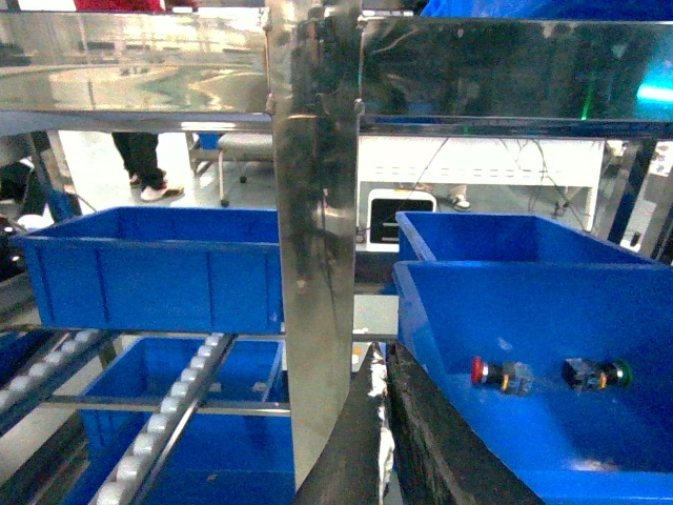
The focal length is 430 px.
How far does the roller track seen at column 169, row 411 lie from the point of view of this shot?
559 mm
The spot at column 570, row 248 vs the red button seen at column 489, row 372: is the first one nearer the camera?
nope
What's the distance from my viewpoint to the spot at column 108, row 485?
441 mm
